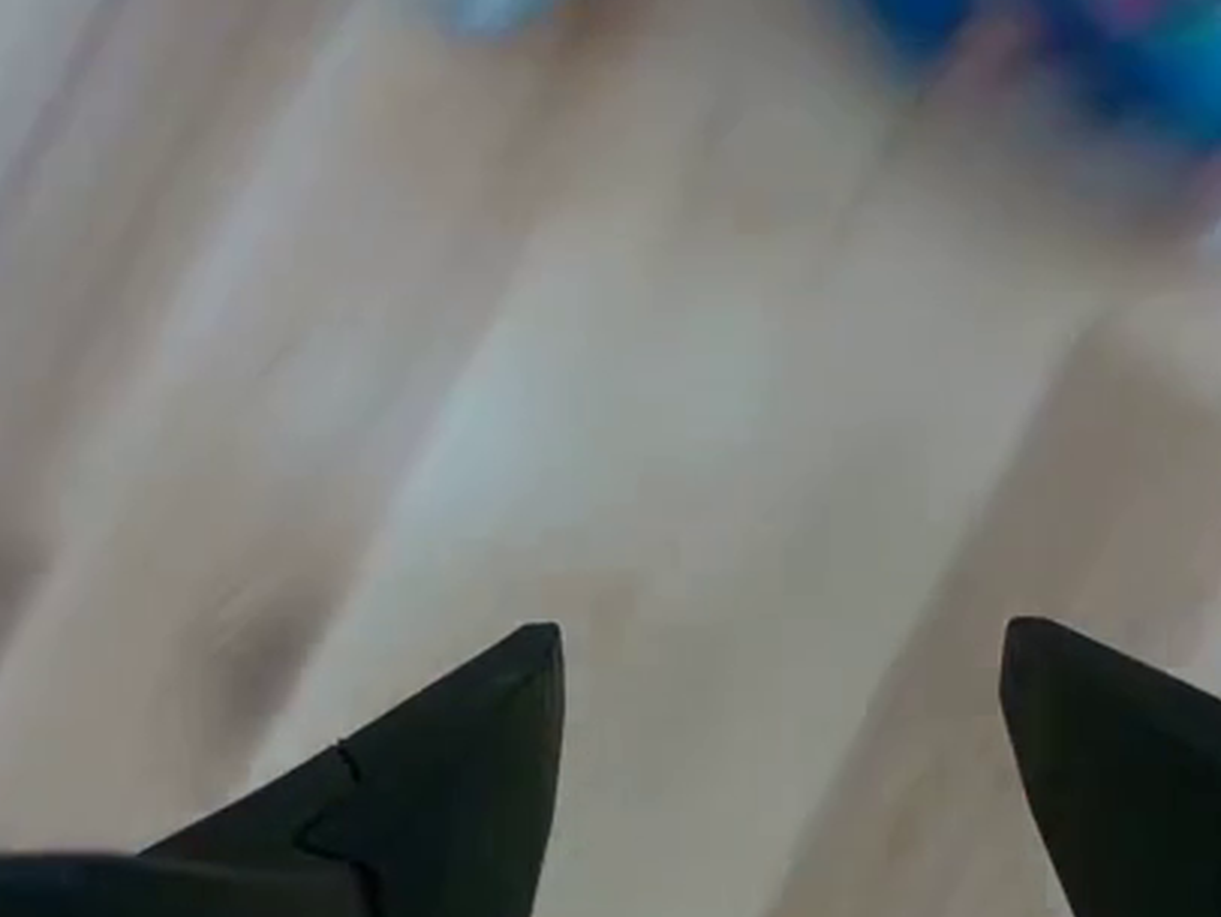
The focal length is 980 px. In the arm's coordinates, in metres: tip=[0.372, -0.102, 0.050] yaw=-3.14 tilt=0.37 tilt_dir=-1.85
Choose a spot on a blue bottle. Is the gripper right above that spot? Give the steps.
Blue bottle: at (1195, 19)
Where the gripper would land: (721, 612)
Error right in the image ≈ 0.072 m
Error up in the image ≈ 0.094 m
Image right, in the arm's axes = (cos(yaw), sin(yaw)) = (cos(-3.14), sin(-3.14)) = (-1.000, -0.002)
Image up, in the arm's axes = (-sin(yaw), cos(yaw)) = (0.002, -1.000)
Move = error right * image right + error up * image up = 0.072 * (-1.000, -0.002) + 0.094 * (0.002, -1.000) = (-0.072, -0.094) m
Target = tip + move = (0.372, -0.102) + (-0.072, -0.094) = (0.300, -0.196) m
Length of the move = sqrt((-0.072)^2 + (-0.094)^2) = 0.118 m
Lined up (within 0.02 m)? 0.118 >= 0.02, so no
